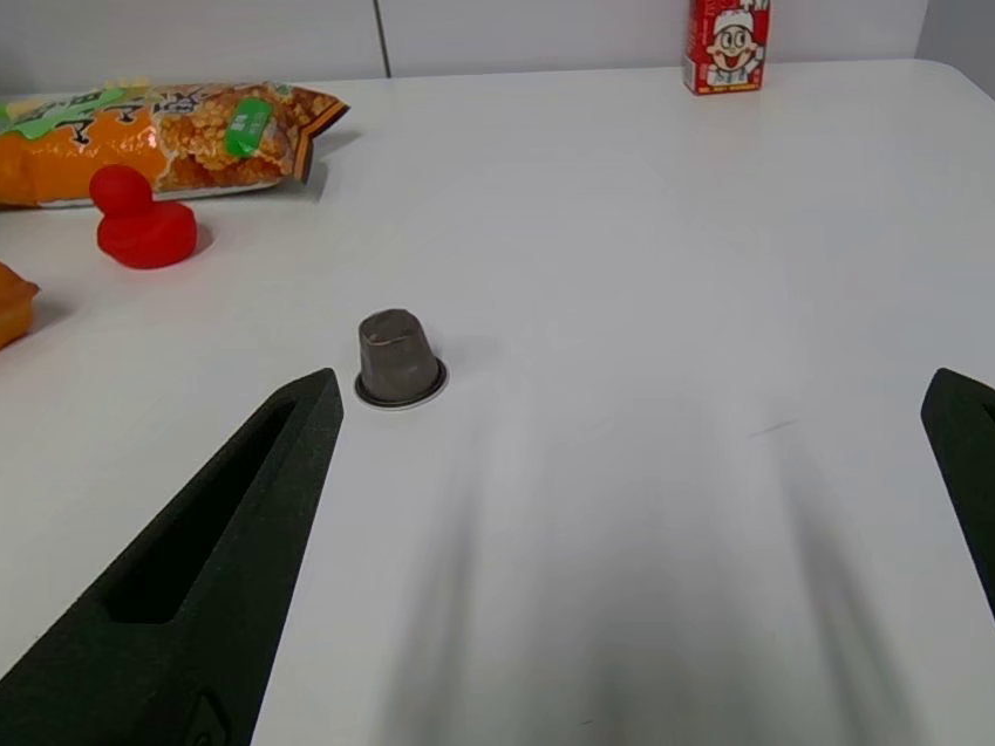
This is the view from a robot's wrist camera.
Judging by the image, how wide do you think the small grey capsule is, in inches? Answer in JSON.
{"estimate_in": 1.3}
